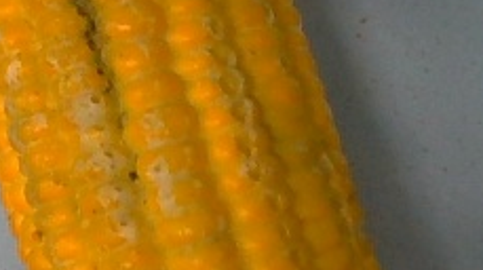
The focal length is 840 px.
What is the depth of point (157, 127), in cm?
9.9
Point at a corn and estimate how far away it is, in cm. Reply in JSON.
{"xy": [159, 125], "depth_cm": 9.9}
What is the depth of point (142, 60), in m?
0.099
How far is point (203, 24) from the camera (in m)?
0.101
